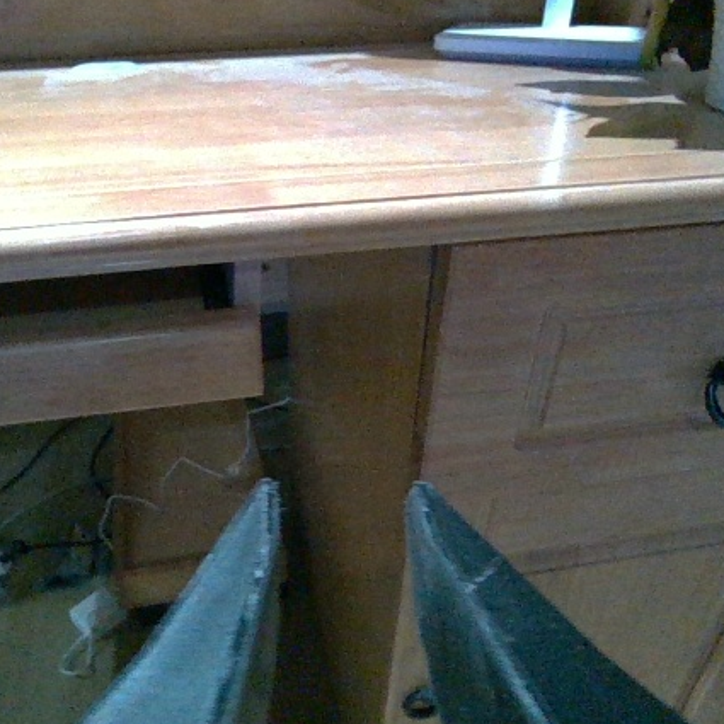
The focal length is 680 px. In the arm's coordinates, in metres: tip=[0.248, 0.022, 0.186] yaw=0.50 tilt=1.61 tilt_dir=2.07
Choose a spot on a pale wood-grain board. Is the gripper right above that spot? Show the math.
Pale wood-grain board: pixel (109, 166)
Spot straight below the gripper: (337, 659)
Gap right in the picture ≈ -0.103 m
Gap up in the picture ≈ 0.294 m
Picture right, in the arm's axes = (cos(yaw), sin(yaw)) = (cos(0.50), sin(0.50)) = (0.878, 0.479)
Picture up, in the arm's axes = (-sin(yaw), cos(yaw)) = (-0.479, 0.878)
Move = gap right × picture right + gap up × picture up = -0.103 × (0.878, 0.479) + 0.294 × (-0.479, 0.878) = (-0.231, 0.209) m
Goal = tip + move = (0.248, 0.022) + (-0.231, 0.209) = (0.017, 0.231) m
Distance to move = √((-0.231)² + 0.209²) = 0.312 m
Lined up (within 0.02 m)? 0.312 ≥ 0.02, so no
